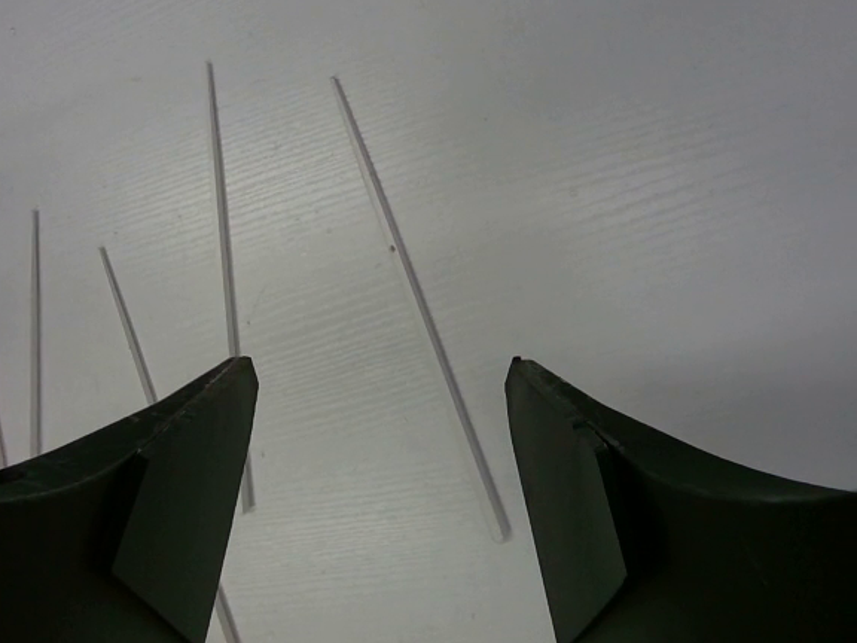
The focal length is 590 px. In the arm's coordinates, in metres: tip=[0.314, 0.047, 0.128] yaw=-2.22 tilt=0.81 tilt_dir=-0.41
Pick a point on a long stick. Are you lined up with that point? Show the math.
Long stick: at (499, 529)
Spot straight below the gripper: (448, 315)
Error right in the image: about 0.024 m
Error up in the image: about -0.100 m
Image right, in the arm's axes = (cos(yaw), sin(yaw)) = (cos(-2.22), sin(-2.22)) = (-0.605, -0.797)
Image up, in the arm's axes = (-sin(yaw), cos(yaw)) = (0.797, -0.605)
Move = error right * image right + error up * image up = 0.024 * (-0.605, -0.797) + (-0.100) * (0.797, -0.605) = (-0.094, 0.041) m
Goal = tip + move = (0.314, 0.047) + (-0.094, 0.041) = (0.220, 0.088) m
Length of the move = sqrt((-0.094)^2 + 0.041^2) = 0.103 m
Lined up (within 0.02 m)? 0.103 >= 0.02, so no
